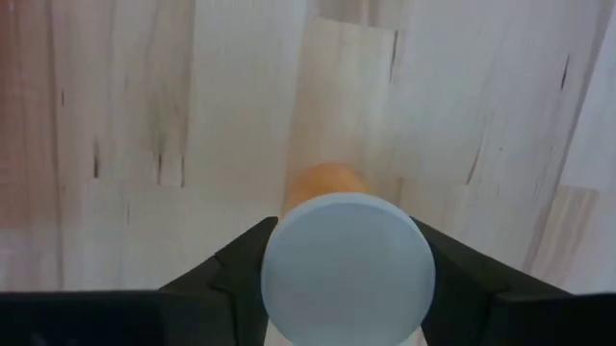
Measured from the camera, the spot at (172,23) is 12.4 cm away.
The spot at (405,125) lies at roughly 13.9 cm from the camera.
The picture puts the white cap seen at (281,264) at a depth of 7.4 cm.
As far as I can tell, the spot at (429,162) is 14.3 cm from the camera.
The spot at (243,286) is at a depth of 6.6 cm.
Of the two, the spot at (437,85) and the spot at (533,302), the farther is the spot at (437,85).
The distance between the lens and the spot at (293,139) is 13.7 cm.
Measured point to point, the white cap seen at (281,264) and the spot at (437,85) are 10.7 cm apart.
